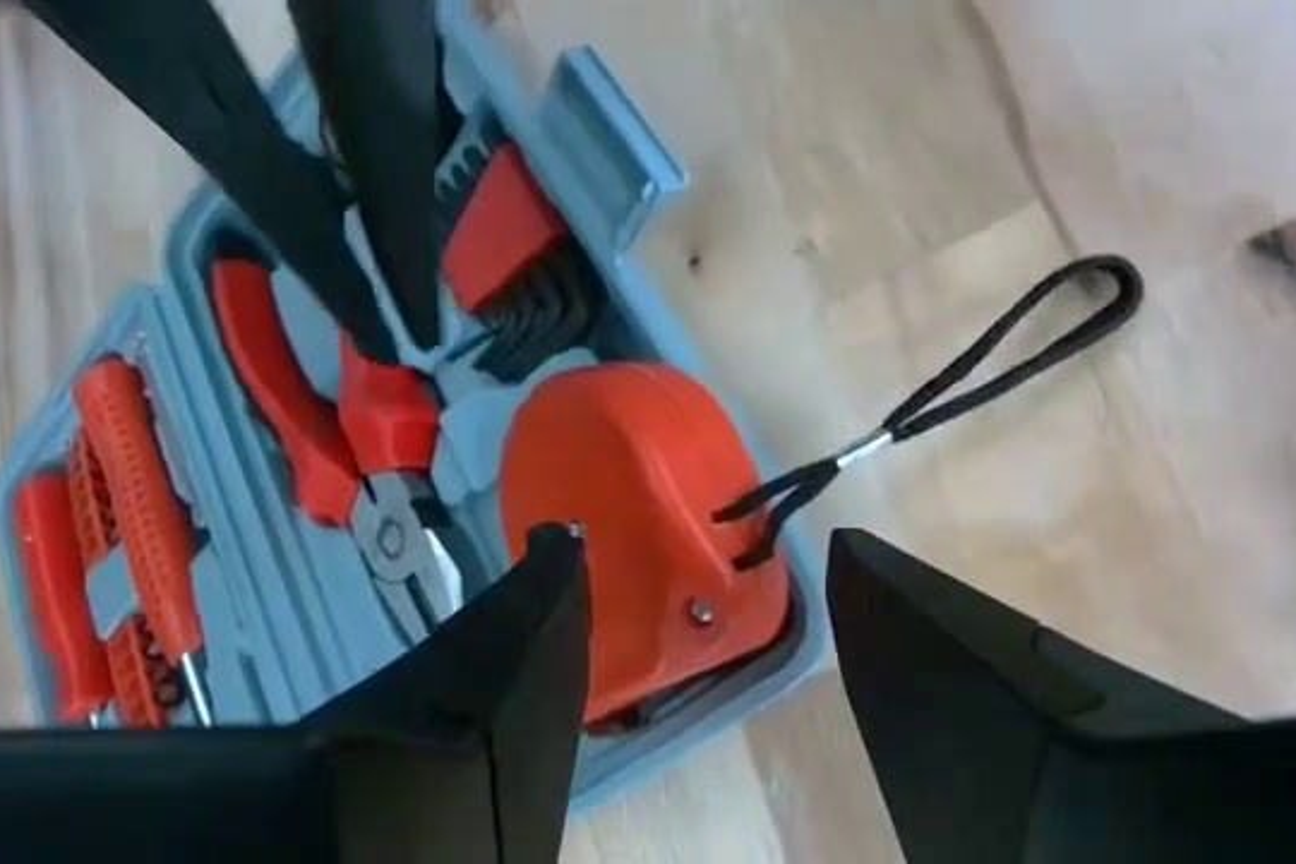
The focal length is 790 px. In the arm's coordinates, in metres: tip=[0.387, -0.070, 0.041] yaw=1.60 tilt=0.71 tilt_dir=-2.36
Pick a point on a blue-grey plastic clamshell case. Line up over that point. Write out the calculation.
Blue-grey plastic clamshell case: at (169, 315)
Spot straight below the gripper: (744, 567)
Offset right in the picture ≈ -0.182 m
Offset up in the picture ≈ 0.068 m
Picture right, in the arm's axes = (cos(yaw), sin(yaw)) = (cos(1.60), sin(1.60)) = (-0.029, 1.000)
Picture up, in the arm's axes = (-sin(yaw), cos(yaw)) = (-1.000, -0.029)
Move = offset right × picture right + offset up × picture up = -0.182 × (-0.029, 1.000) + 0.068 × (-1.000, -0.029) = (-0.063, -0.184) m
Goal = tip + move = (0.387, -0.070) + (-0.063, -0.184) = (0.324, -0.254) m
Distance to move = √((-0.063)² + (-0.184)²) = 0.194 m
Lined up to begin with (within 0.02 m)? 0.194 ≥ 0.02, so no
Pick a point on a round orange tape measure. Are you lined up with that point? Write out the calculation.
Round orange tape measure: at (642, 572)
Spot straight below the gripper: (744, 567)
Offset right in the picture ≈ -0.017 m
Offset up in the picture ≈ -0.001 m
Picture right, in the arm's axes = (cos(yaw), sin(yaw)) = (cos(1.60), sin(1.60)) = (-0.029, 1.000)
Picture up, in the arm's axes = (-sin(yaw), cos(yaw)) = (-1.000, -0.029)
Move = offset right × picture right + offset up × picture up = -0.017 × (-0.029, 1.000) + (-0.001) × (-1.000, -0.029) = (0.001, -0.017) m
Goal = tip + move = (0.387, -0.070) + (0.001, -0.017) = (0.388, -0.087) m
Distance to move = √(0.001² + (-0.017)²) = 0.017 m
Lined up (within 0.02 m)? 0.017 < 0.02, so yes
